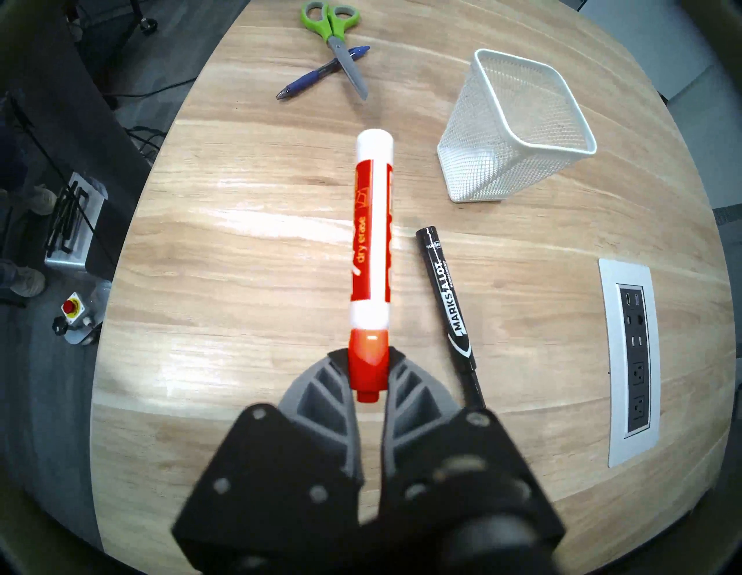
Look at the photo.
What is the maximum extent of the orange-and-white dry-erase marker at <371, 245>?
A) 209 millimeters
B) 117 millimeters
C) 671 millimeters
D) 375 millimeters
B
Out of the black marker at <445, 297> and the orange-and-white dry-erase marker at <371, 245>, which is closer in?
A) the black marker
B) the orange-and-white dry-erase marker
B
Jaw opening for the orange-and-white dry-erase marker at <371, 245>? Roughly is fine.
15 millimeters
